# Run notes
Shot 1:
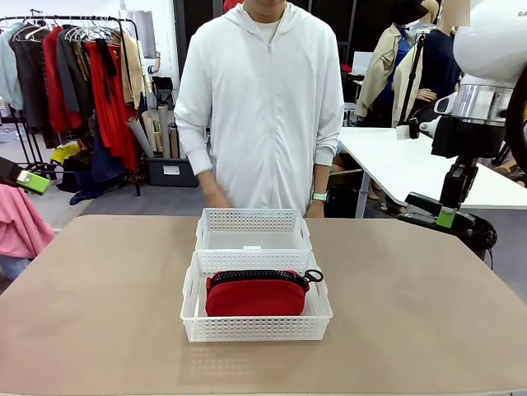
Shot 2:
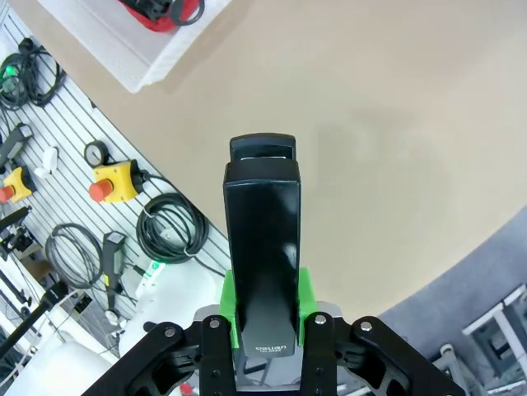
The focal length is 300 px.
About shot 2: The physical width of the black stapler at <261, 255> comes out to 0.025 m.
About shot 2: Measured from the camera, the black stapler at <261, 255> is 0.107 m away.
